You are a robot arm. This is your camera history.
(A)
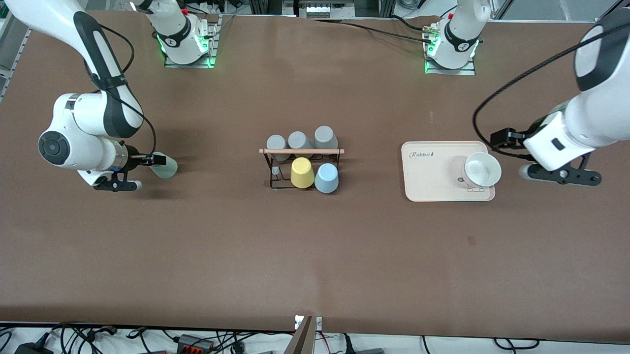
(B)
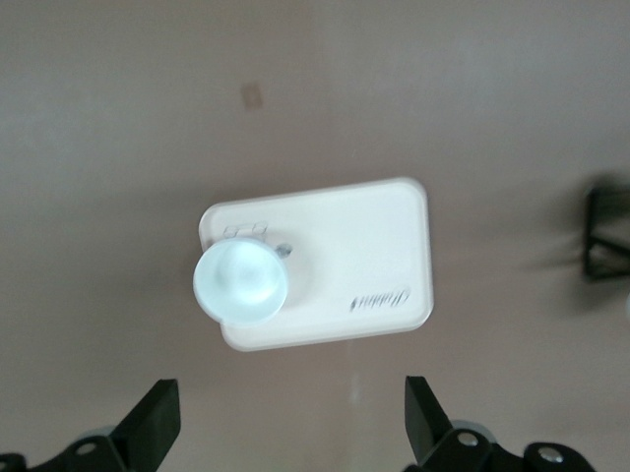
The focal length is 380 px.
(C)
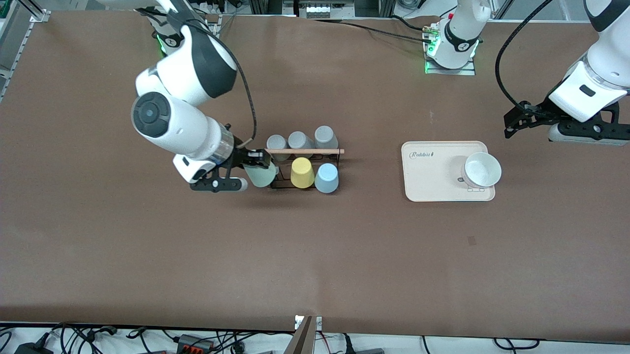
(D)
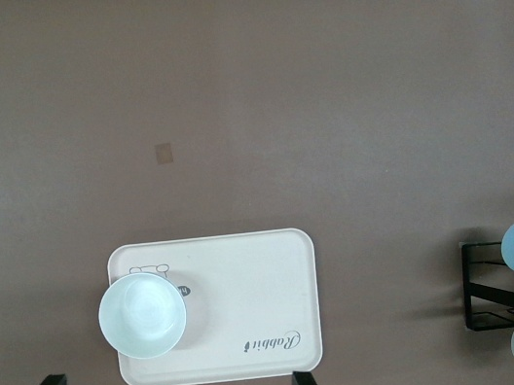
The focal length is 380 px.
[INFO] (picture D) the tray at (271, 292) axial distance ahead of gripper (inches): 15.7
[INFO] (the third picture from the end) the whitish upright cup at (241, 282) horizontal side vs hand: left
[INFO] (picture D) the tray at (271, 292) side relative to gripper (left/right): right
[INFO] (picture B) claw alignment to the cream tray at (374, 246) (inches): 3.5 to the right; 0.8 up
